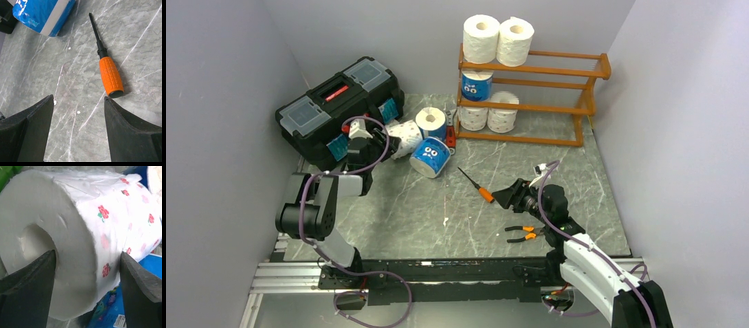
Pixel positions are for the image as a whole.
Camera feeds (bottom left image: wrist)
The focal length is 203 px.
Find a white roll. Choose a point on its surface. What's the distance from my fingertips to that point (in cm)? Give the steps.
Where the fingertips would meet: at (87, 256), depth ≈ 14.9 cm
White roll: at (53, 208), depth ≈ 13.1 cm
Forward = object depth - fingertip depth = 13.1 - 14.9 = -1.8 cm
Right of the fingertips ≈ -2.2 cm
Down from the fingertips ≈ -3.3 cm
Straight-line distance = √(forward² + right² + down²) = √((-1.8)² + (-2.2)² + (-3.3)²) = 4.4 cm
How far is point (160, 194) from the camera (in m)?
0.217
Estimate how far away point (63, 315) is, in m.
0.150
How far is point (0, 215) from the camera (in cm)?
17.2
